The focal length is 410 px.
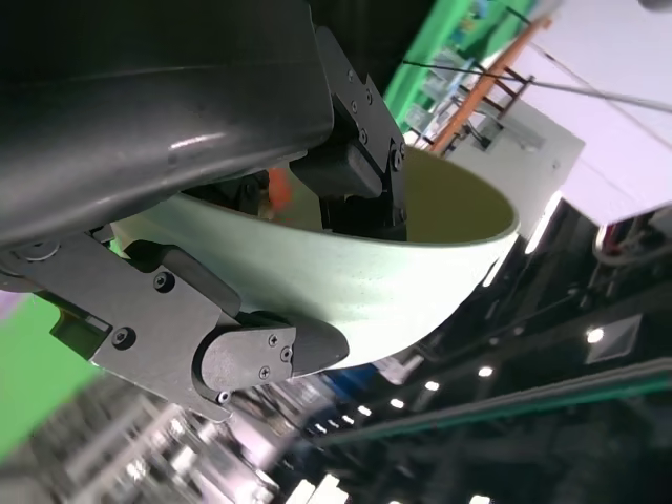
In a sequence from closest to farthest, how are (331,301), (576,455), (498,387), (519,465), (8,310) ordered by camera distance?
(331,301) < (8,310) < (576,455) < (519,465) < (498,387)

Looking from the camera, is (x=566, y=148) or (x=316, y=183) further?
(x=566, y=148)

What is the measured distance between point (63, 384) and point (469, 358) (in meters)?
5.686

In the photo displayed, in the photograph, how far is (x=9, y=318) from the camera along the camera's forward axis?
0.422m

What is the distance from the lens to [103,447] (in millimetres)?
1414

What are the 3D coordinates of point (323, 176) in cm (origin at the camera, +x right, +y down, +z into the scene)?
(-0.6, -2.3, 12.5)

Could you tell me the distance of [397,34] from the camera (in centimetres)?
75.5

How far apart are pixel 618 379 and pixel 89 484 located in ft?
12.487

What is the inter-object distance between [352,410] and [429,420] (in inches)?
48.42

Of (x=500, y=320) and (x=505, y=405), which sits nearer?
(x=505, y=405)

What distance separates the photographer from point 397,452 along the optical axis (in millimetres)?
5720

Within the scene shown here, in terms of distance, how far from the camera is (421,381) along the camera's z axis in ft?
20.006

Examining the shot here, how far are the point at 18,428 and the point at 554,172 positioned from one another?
150.2 centimetres

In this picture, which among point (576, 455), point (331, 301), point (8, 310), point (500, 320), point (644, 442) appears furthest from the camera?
point (500, 320)

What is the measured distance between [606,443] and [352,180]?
4.345m

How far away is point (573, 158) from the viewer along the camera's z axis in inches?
54.77

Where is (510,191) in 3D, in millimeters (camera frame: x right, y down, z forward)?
(535, -196, 1309)

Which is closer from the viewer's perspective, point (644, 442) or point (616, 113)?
point (616, 113)

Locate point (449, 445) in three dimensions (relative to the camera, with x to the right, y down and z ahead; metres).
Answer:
(1.311, 2.372, 5.019)

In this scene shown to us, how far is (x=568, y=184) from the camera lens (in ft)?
7.206

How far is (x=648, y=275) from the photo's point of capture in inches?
164.98

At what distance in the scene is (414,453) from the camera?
214.06 inches

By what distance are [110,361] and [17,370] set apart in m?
0.564
